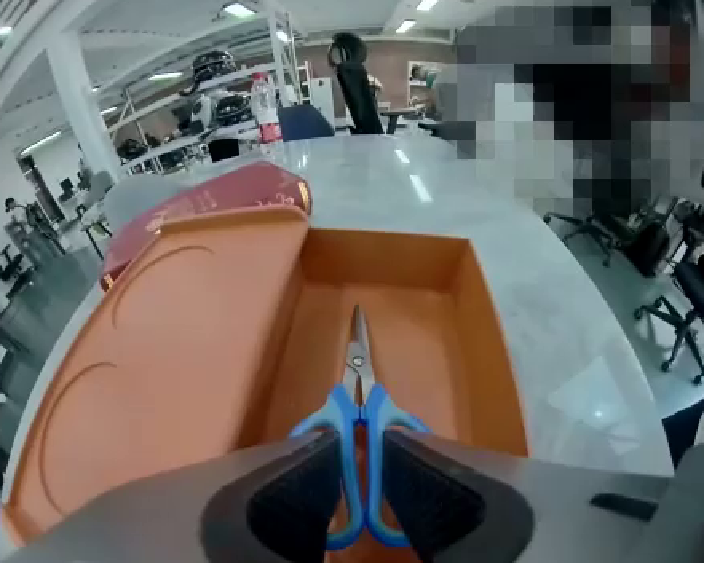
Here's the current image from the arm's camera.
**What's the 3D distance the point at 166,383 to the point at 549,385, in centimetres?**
Approximately 23.5 centimetres

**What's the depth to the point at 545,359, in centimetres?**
Approximately 15.0 centimetres

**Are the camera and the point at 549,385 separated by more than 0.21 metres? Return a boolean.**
False

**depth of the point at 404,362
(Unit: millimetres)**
Approximately 158 millimetres

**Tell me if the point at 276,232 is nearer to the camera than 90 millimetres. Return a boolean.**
False

